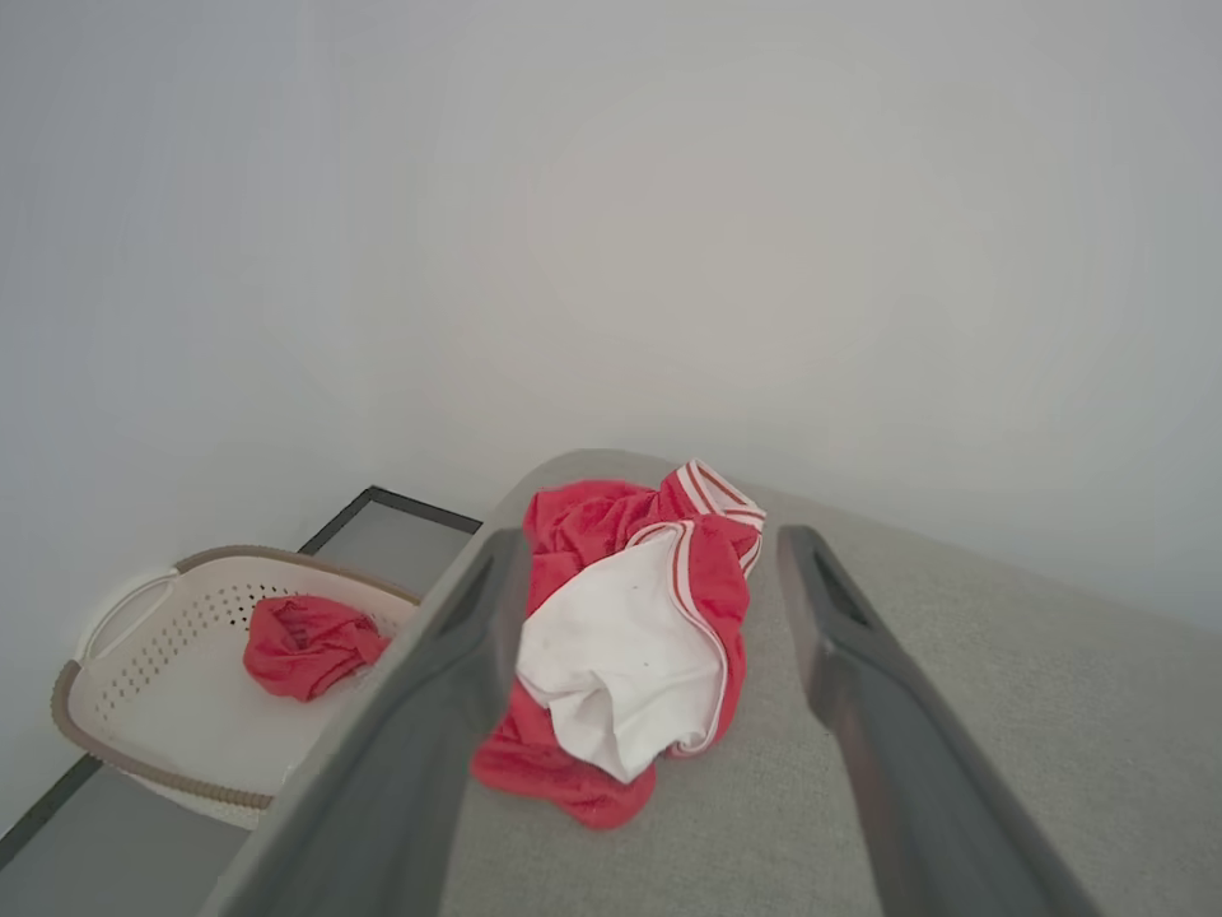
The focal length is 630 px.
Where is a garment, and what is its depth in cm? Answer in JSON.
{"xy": [646, 552], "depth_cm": 35.9}
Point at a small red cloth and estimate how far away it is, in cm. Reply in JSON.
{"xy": [312, 638], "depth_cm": 64.2}
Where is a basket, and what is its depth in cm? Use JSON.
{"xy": [164, 708], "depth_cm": 59.1}
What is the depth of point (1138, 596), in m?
0.681
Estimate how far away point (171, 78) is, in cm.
47.7
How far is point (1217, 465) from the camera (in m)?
0.586
